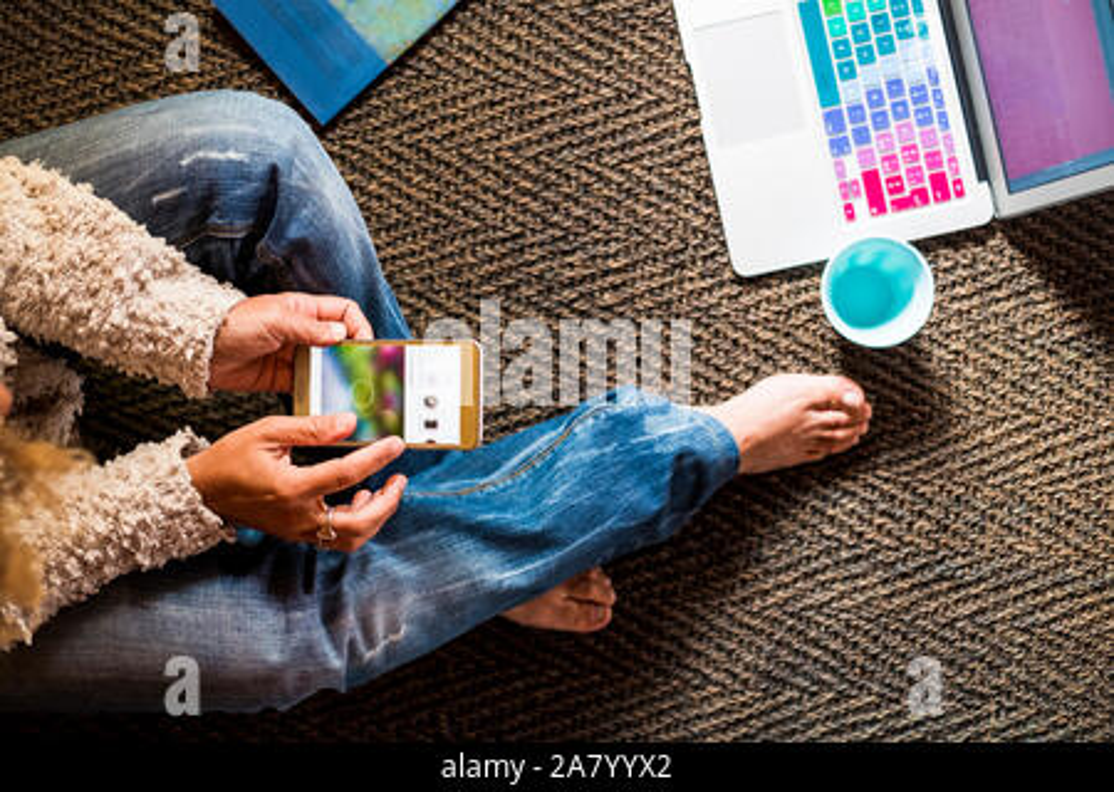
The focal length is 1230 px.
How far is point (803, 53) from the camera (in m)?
1.013
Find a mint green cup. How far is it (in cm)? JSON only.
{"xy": [877, 293], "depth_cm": 101.7}
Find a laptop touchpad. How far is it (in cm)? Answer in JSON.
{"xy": [748, 80], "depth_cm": 102.1}
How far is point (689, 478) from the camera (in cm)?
96.8
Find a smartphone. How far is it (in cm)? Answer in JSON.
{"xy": [397, 389], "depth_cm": 86.5}
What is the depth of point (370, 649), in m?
0.912
